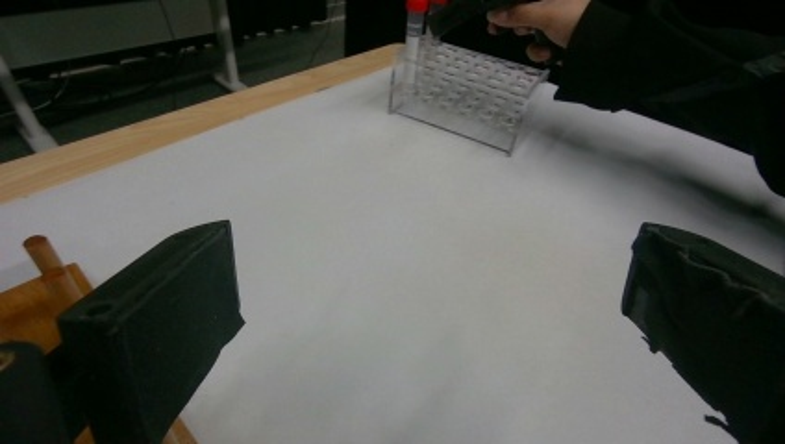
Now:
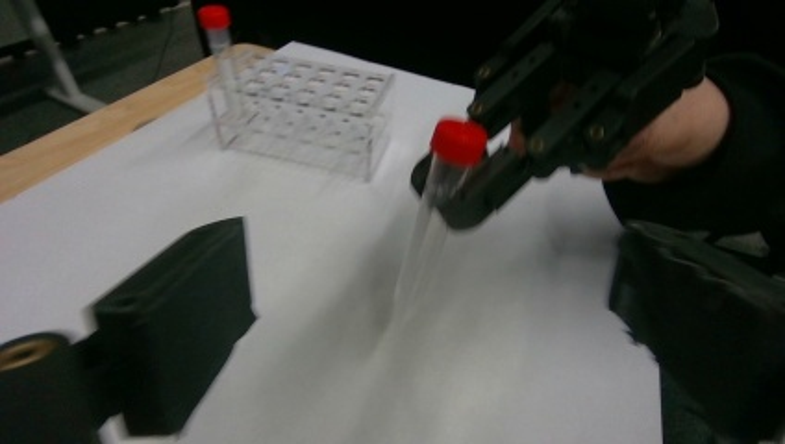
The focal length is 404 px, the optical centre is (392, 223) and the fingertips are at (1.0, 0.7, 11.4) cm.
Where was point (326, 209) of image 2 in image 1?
[472, 170]
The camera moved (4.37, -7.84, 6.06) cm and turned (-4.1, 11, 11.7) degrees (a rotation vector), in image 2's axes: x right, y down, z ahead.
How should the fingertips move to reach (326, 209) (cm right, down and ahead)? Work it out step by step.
Same point in image 1: (472, 170)
Lens distortion: small
Without the rotation = (472, 170) rotated by (4.1, -11, -11.7) degrees = (379, 134)
Shift in y = 134 − 209 = -75 px
Pixels from centre = 134 − 223 = -89 px
Depth = (focal length × move down − pixels from centre × move ahead) / shift = (404 × (-7.84) − (-89) × 6.06) / (-75) = (-3167.36 − (-539.34)) / (-75) = -2628.02 / (-75) = 35.0 cm
Right of the camera = (x − centre x) × depth / focal length = (326 − 392) × 35.0 / 404 = -5.7 cm
Down from the camera = (y − centre y) × depth / focal length = (209 − 223) × 35.0 / 404 = -1.2 cm
From the fingertips = (right, down, depth) − fingertips = (-5.7, -1.2, 35.0) − (1.0, 0.7, 11.4) = (-6.7, -1.9, 23.6) cm
If I closed now, would that point be between the fingertips? no
